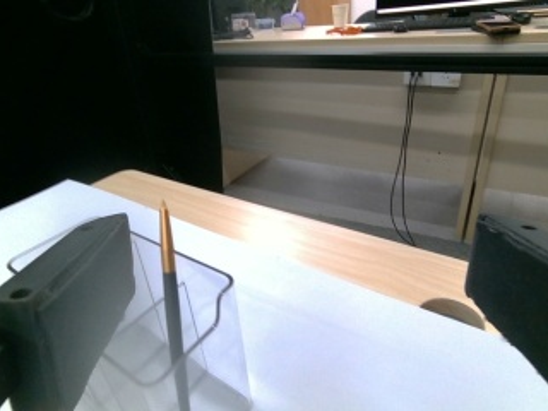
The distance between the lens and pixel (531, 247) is 3 in.
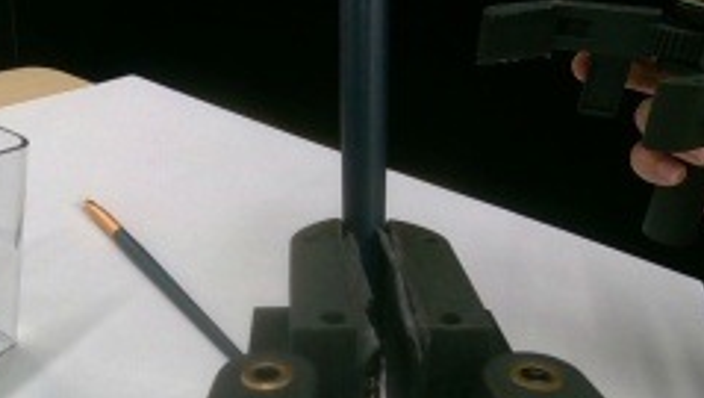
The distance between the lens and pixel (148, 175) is 16 in.
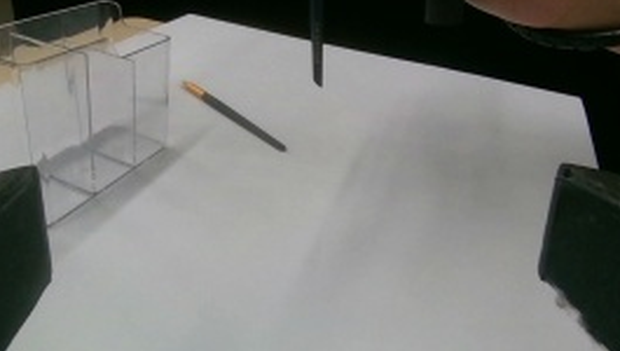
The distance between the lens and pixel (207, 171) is 14 in.
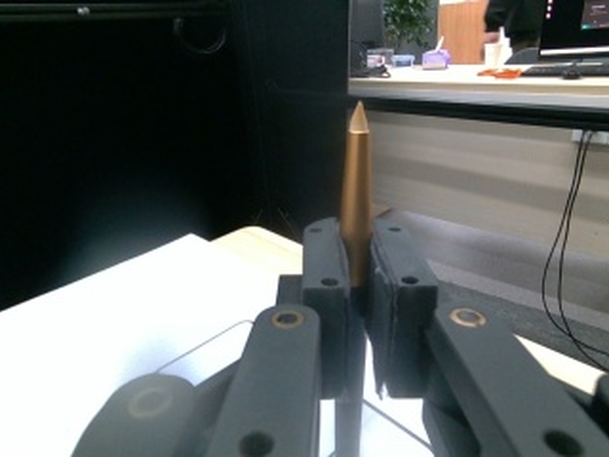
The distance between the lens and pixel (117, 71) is 50 in.
